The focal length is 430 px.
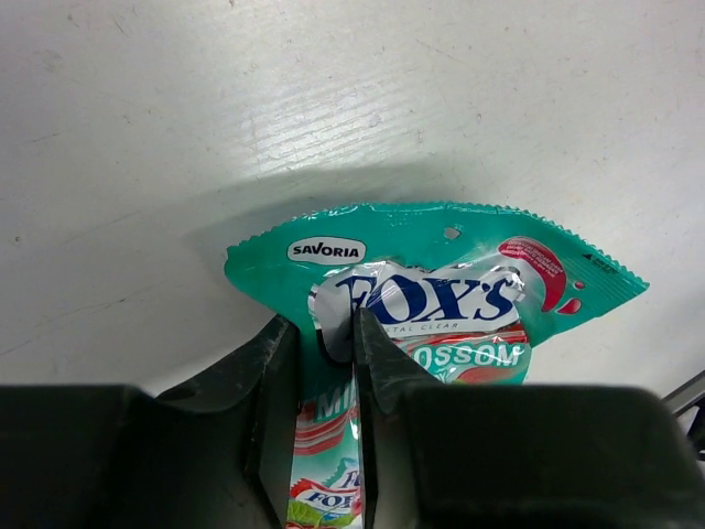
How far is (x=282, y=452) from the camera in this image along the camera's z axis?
0.11m

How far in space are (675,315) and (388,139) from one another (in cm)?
26.9

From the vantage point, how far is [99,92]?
3.99 inches

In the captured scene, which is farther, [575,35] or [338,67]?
[575,35]

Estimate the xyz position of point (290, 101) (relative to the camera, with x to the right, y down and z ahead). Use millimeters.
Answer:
(-15, -47, 121)

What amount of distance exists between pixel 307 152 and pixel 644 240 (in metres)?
0.20

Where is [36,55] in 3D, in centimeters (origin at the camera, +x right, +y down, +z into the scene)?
(-6.7, -4.7, 9.4)

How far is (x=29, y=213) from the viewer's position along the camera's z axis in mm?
106

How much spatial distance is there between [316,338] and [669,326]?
0.28 meters

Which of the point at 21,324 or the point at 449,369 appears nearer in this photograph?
the point at 21,324

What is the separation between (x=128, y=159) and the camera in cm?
11.0

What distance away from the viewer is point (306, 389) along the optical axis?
5.36 inches

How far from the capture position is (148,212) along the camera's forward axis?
0.12 metres

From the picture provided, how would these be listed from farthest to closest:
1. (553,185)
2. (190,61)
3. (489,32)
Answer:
(553,185) > (489,32) > (190,61)

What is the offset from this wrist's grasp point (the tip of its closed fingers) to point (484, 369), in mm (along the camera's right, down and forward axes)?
(57, 20, 9)

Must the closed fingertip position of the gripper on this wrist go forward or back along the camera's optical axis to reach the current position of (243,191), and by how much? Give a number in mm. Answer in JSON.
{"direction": "back", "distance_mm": 23}

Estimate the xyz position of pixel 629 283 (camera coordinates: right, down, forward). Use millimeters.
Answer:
(96, 5, 144)

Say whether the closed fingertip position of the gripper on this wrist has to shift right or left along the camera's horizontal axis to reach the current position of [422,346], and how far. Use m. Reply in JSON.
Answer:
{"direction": "right", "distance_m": 0.032}

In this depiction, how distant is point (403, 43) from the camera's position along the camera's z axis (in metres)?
0.13

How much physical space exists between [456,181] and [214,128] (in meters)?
0.09

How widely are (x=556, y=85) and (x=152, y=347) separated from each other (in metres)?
0.17

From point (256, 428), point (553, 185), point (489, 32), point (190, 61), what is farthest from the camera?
point (553, 185)

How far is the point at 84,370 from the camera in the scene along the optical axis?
13.1cm

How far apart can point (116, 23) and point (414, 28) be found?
79mm

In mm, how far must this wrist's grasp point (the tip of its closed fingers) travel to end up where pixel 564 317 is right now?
84

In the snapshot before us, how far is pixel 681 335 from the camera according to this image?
30.8 cm
